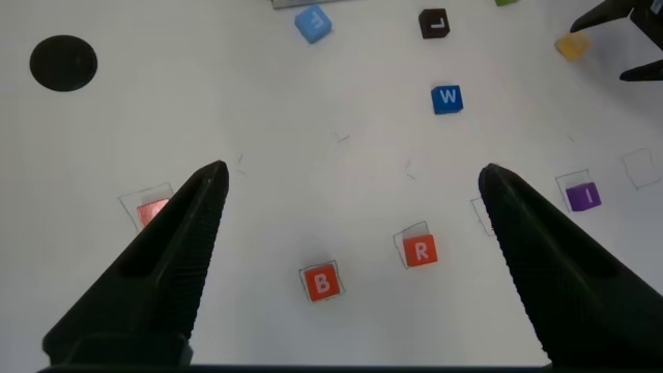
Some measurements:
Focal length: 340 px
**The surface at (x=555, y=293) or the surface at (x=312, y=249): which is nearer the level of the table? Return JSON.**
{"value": "surface at (x=312, y=249)"}

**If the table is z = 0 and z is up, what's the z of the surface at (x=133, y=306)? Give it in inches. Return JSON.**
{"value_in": 10.8}

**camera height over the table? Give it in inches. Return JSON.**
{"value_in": 13.8}

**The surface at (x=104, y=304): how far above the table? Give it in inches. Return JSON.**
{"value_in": 10.7}

